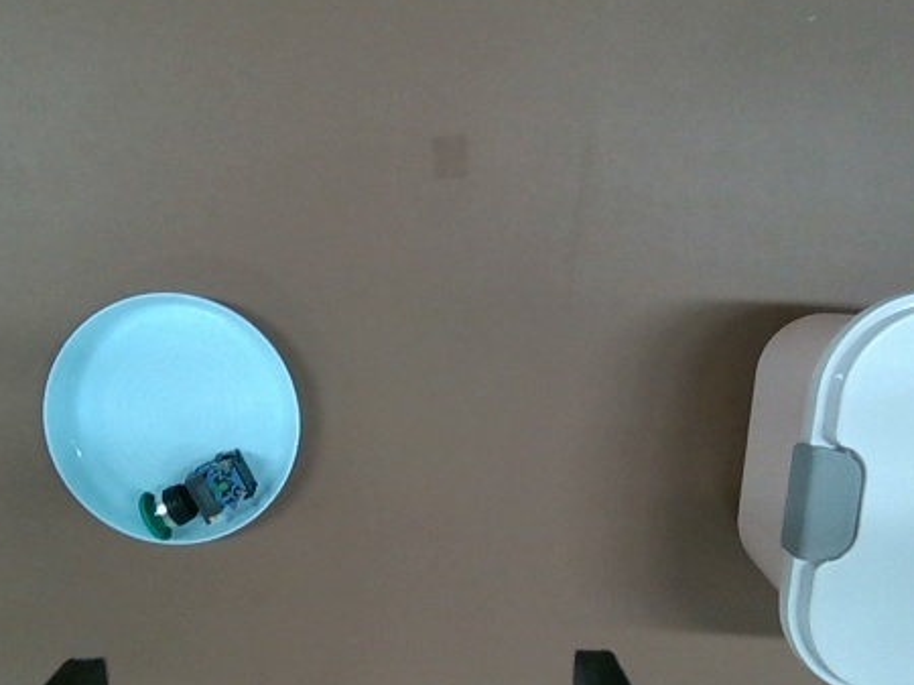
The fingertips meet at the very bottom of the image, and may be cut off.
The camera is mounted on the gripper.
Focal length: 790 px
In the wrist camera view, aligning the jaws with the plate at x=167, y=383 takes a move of 158 mm left and 18 mm up.
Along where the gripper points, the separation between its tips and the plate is 414 mm.
